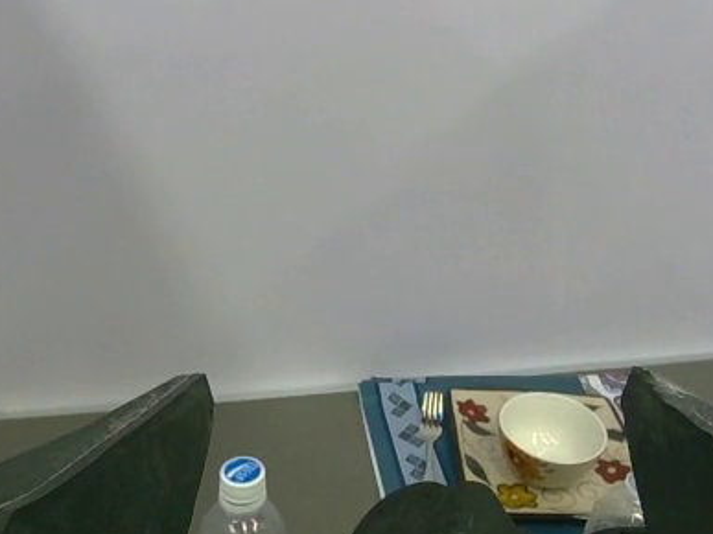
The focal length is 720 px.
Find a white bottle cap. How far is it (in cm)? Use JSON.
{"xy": [242, 474], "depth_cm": 47.8}
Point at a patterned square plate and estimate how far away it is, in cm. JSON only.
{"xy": [487, 468], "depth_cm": 79.2}
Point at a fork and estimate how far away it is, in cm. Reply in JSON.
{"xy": [433, 400], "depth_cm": 88.2}
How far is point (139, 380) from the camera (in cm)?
86.2
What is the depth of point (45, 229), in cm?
74.4
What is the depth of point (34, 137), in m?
0.70
